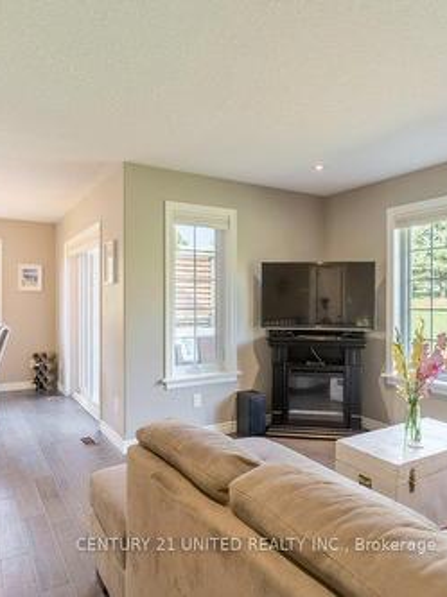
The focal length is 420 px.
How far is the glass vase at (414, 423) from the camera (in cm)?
242.4
